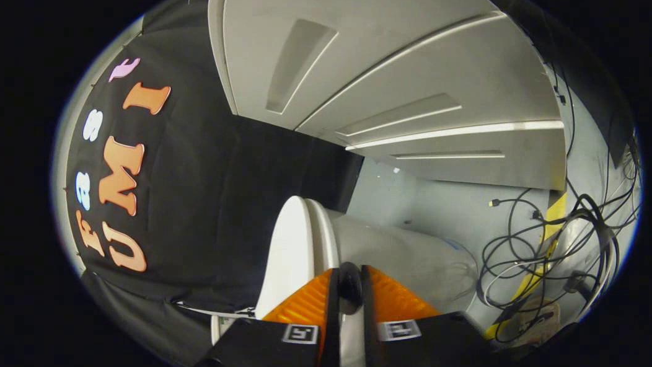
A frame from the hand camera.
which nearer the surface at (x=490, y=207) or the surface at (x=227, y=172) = surface at (x=490, y=207)
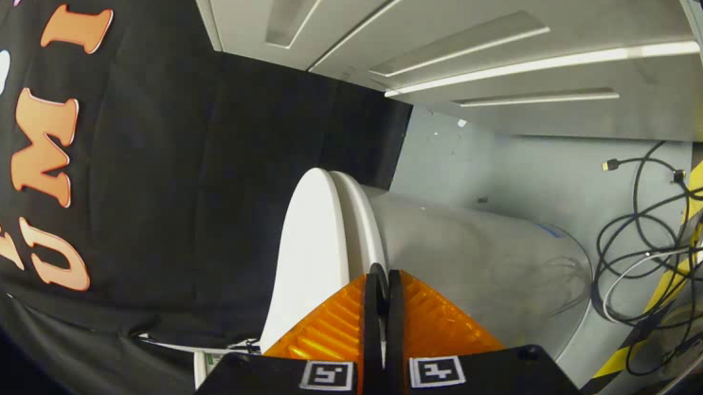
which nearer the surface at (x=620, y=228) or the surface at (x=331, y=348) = surface at (x=331, y=348)
